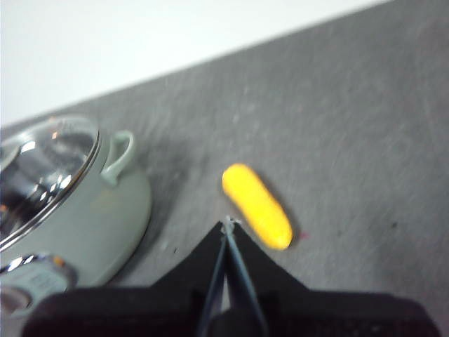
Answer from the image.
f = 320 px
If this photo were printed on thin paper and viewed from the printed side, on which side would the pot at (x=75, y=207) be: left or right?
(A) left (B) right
A
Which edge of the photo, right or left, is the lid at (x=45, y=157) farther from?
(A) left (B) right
B
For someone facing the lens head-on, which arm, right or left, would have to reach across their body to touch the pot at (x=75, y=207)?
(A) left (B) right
A
